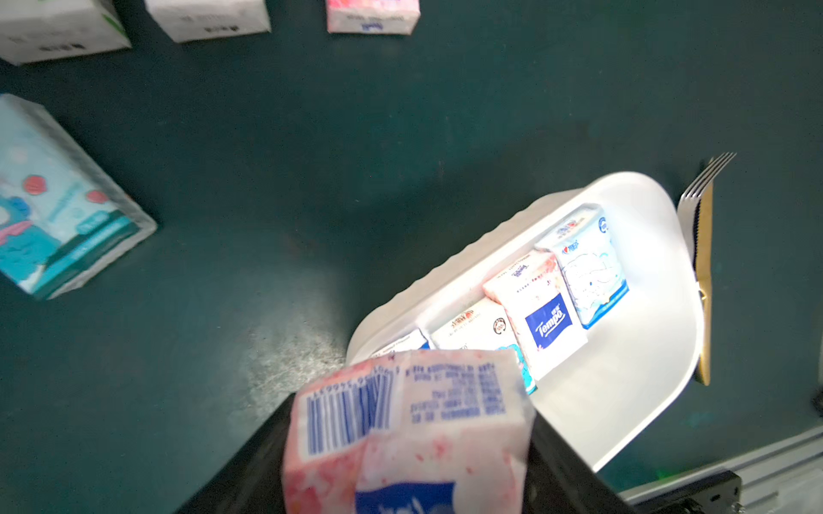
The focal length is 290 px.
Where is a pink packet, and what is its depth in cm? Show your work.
Position in the image: (410, 401)
Edge pixels: (288, 431), (530, 431)
Span in pixels = 530 - 288 = 242 px
Real span ≈ 5.5 cm
Depth = focal length × real span / span in pixels = 290 × 5.5 / 242 = 6.6 cm
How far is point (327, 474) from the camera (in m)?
0.061
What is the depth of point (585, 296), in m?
0.208
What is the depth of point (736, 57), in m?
0.258
